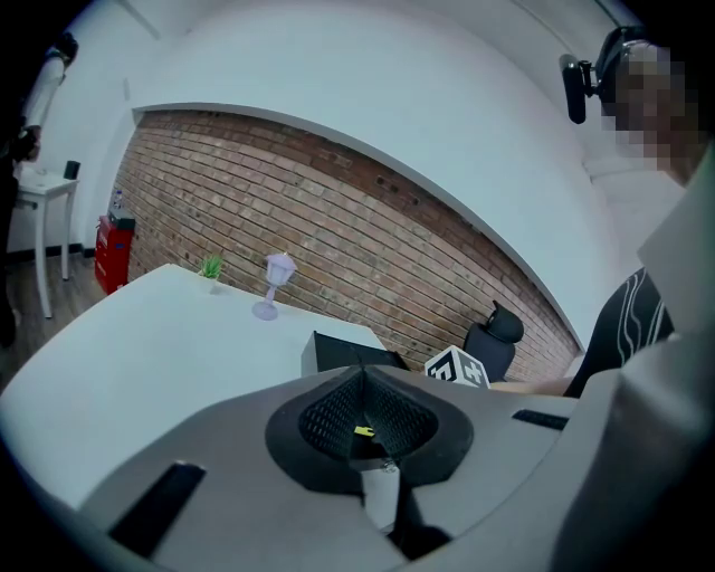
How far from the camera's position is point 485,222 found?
626 mm

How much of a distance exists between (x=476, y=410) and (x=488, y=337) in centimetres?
88.4

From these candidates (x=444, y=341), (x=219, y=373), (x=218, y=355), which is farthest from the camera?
(x=444, y=341)

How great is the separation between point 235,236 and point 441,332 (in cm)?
117.1

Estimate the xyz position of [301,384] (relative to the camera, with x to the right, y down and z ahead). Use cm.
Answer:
(-2.9, 5.0, 7.6)

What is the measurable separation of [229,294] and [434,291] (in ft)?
2.777

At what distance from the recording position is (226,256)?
0.701 metres

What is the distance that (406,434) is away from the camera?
6.0 centimetres

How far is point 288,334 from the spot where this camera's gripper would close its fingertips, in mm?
364

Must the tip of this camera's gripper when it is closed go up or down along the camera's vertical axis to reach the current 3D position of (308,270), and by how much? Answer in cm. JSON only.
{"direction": "up", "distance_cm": 12.0}

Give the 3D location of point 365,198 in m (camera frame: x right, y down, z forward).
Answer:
(0.034, -0.389, 0.700)

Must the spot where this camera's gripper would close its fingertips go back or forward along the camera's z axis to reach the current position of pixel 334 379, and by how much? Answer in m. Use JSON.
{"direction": "back", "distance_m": 0.025}

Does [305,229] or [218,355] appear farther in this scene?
[305,229]

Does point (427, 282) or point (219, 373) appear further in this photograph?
point (427, 282)

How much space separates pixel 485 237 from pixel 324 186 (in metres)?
0.860

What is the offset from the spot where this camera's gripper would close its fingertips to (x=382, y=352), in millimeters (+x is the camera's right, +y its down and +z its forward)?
(55, 120, 307)

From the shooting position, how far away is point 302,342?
41.2 centimetres

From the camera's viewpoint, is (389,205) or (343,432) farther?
(389,205)

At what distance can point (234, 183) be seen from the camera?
630mm

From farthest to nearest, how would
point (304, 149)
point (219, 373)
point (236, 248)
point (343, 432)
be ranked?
point (236, 248) → point (304, 149) → point (219, 373) → point (343, 432)

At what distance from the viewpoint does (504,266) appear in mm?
808

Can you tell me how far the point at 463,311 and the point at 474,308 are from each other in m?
0.081

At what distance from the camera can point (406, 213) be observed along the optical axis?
72.5 centimetres

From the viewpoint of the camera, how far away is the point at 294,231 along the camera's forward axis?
708 mm

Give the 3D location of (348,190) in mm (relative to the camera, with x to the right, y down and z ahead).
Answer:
(-45, -422, 687)

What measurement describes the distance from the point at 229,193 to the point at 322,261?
1.905ft

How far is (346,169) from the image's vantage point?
0.666 meters
